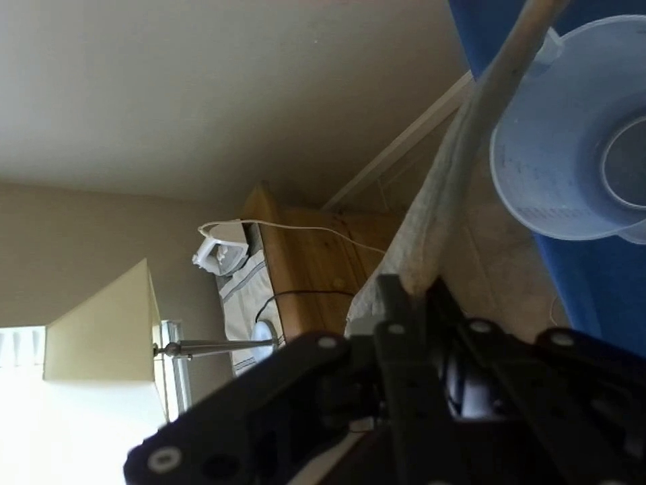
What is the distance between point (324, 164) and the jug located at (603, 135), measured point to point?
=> 1400 mm.
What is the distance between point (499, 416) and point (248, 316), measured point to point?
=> 1383 mm.
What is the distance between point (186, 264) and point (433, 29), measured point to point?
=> 1058 mm.
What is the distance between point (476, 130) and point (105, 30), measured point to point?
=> 1151 mm.
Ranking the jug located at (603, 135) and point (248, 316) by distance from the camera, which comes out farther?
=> Point (248, 316).
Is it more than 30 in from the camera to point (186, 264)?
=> Yes.
